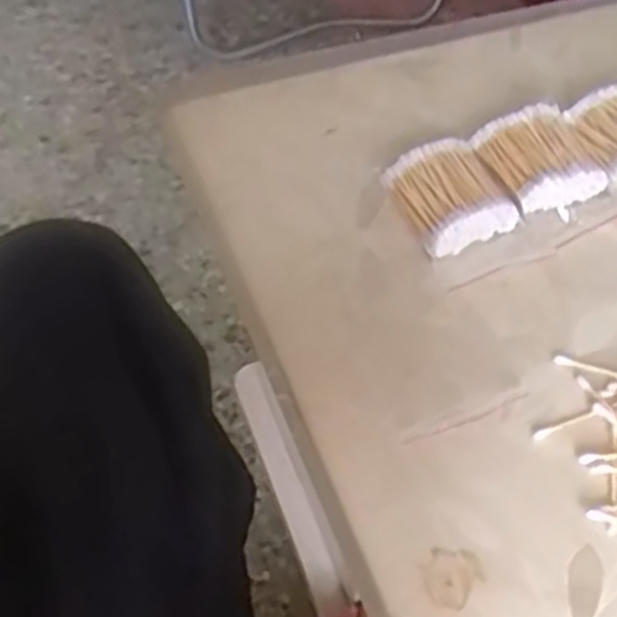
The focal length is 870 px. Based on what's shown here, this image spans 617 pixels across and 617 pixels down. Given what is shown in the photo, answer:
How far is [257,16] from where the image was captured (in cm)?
137.8

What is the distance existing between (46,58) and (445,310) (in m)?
0.983

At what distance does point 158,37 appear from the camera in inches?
52.98

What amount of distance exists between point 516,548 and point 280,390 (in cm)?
15.6

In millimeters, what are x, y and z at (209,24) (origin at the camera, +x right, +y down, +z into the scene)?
(-145, -420, 1332)

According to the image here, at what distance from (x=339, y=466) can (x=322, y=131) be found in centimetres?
25.6

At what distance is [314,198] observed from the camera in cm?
57.4

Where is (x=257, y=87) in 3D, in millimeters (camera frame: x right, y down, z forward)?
(-36, -159, 642)

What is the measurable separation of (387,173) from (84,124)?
2.548 feet

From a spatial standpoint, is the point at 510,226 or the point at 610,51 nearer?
the point at 510,226

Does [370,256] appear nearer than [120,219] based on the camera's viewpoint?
Yes

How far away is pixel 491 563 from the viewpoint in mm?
427

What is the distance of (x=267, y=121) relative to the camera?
61.6 centimetres

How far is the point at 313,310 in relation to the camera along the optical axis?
523 millimetres

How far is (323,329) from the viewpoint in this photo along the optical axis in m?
0.515

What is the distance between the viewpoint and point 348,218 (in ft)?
1.862

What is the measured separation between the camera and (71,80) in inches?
50.42

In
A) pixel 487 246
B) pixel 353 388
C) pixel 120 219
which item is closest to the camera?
pixel 353 388

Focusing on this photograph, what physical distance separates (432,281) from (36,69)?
3.113ft

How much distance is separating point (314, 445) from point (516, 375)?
0.403 feet

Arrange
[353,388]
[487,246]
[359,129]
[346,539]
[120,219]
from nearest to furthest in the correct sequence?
1. [346,539]
2. [353,388]
3. [487,246]
4. [359,129]
5. [120,219]

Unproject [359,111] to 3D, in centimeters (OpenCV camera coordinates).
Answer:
(3.6, -13.8, 62.2)
